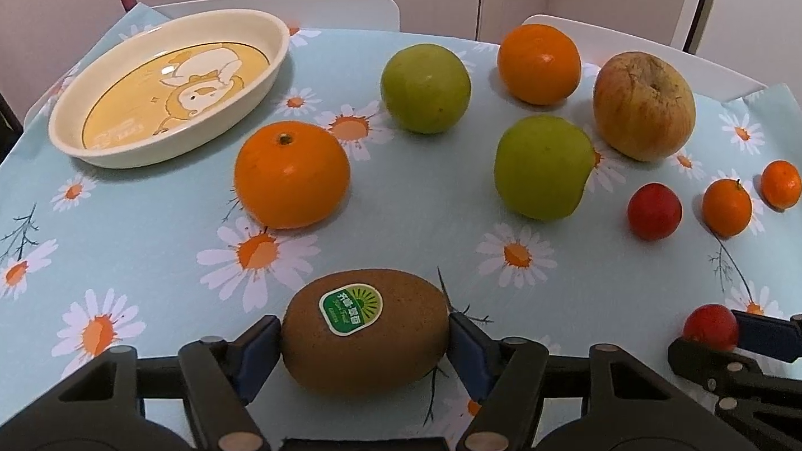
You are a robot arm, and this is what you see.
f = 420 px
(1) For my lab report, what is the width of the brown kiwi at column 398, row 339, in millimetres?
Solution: 56 mm
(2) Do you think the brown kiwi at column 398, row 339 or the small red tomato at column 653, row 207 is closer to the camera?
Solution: The brown kiwi
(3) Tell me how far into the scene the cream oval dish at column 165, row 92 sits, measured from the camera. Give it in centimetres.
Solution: 30.0 cm
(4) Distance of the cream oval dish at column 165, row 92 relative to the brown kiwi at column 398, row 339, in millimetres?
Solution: 283 mm
